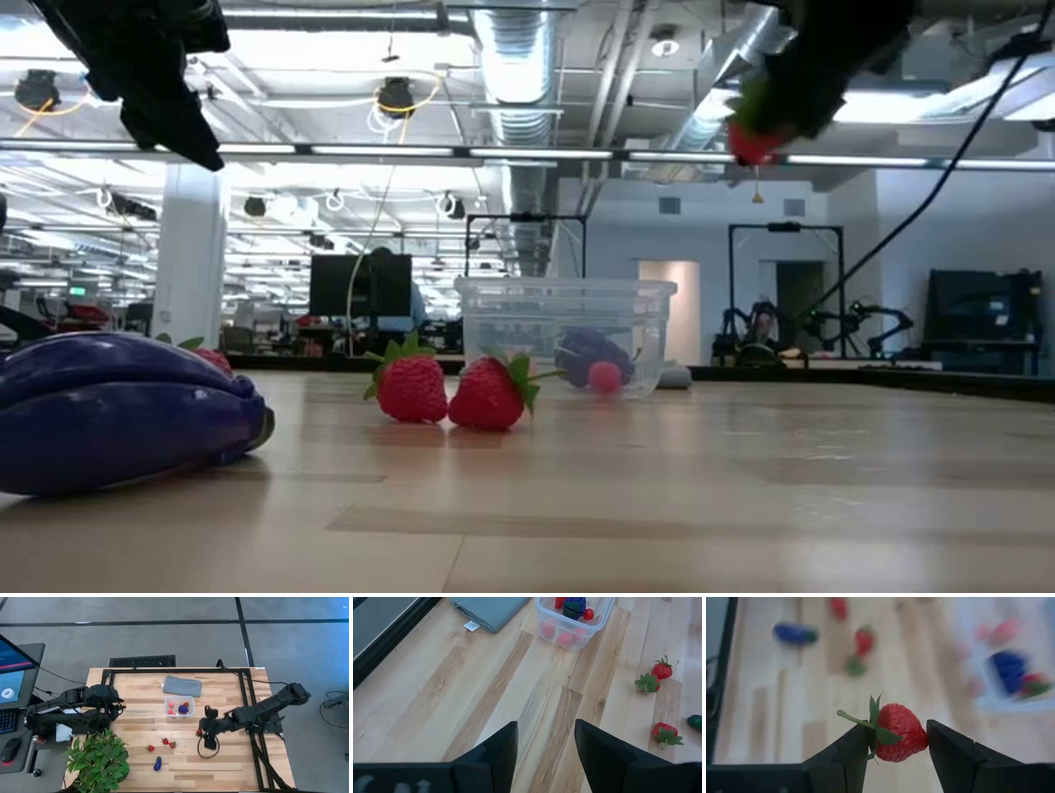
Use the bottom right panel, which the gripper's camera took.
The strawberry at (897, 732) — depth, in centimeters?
9.7 centimeters

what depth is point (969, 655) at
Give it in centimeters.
28.1 centimeters

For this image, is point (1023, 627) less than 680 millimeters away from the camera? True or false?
true

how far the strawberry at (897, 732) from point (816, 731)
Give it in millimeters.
201 millimeters

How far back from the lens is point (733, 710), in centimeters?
28.7 centimeters

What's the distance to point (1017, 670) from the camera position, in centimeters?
21.6 centimeters

